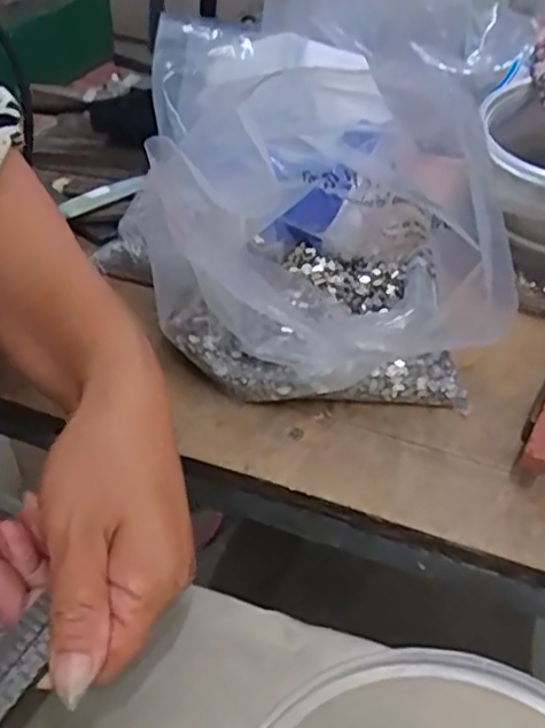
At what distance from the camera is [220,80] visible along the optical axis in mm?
432

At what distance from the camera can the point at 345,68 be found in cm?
41.6

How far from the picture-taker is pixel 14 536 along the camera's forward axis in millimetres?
264

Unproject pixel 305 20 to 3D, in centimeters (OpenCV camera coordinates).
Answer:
(2.1, -21.6, 43.7)

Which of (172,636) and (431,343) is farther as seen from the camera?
(431,343)

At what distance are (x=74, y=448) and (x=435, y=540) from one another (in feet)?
0.55

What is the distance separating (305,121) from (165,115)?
0.10 m

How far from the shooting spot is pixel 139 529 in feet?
0.81

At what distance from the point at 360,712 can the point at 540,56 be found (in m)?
0.38

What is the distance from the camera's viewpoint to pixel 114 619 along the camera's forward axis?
0.805 ft

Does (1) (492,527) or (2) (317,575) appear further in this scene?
(2) (317,575)

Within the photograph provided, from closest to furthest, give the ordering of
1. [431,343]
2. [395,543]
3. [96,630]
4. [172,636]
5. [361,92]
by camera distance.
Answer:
[96,630]
[172,636]
[395,543]
[431,343]
[361,92]

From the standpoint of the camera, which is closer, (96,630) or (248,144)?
(96,630)

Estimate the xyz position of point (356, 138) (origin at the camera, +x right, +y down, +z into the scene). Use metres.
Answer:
(0.048, -0.128, 0.396)

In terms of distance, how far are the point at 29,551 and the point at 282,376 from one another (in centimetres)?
15.1

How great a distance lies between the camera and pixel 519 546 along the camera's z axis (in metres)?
0.32

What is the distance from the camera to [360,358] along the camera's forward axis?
369 mm

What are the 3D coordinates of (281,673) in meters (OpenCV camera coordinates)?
(0.004, 0.130, 0.292)

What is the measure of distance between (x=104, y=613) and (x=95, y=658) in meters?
0.01

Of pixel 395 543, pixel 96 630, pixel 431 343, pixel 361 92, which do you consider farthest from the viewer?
pixel 361 92

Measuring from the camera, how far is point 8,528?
0.26 metres

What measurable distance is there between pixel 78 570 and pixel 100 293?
0.12m

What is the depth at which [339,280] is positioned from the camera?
414 millimetres
